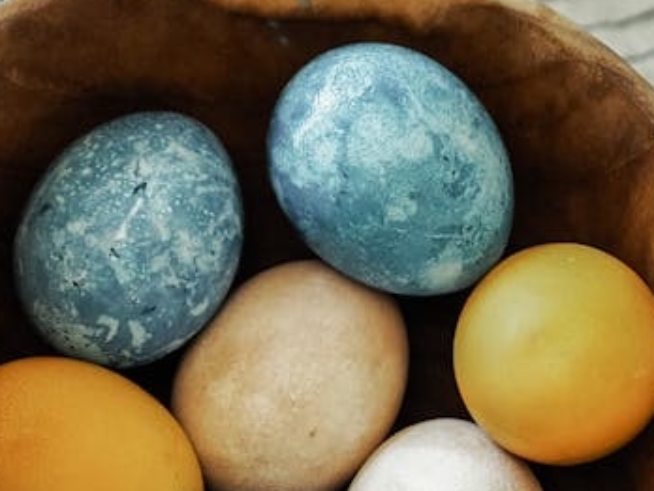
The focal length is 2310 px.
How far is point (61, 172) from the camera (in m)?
0.462
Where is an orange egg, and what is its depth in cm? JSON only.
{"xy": [562, 352], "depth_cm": 45.8}
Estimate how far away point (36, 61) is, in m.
0.458
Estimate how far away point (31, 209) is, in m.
0.464
